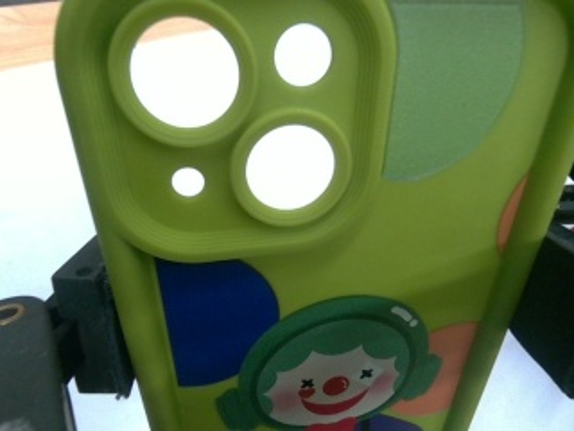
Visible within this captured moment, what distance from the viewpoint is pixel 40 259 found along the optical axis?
24.4cm

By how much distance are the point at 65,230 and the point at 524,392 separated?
37.2cm

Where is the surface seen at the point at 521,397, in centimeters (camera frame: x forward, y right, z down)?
(31.3, 18.9, 14.7)

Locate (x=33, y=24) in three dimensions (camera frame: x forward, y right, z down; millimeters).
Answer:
(353, -234, -176)

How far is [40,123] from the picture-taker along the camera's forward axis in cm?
29.3

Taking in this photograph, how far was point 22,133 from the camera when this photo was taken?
284mm

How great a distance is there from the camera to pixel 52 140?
0.29 m

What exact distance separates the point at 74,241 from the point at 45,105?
0.12m

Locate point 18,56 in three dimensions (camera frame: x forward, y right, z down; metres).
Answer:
(0.326, -0.228, -0.135)

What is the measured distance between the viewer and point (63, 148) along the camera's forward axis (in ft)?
0.95

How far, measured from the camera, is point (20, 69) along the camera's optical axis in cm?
31.3

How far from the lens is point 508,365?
0.33 metres

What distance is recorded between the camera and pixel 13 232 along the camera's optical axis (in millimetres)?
247

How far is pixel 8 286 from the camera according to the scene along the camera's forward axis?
22.9cm
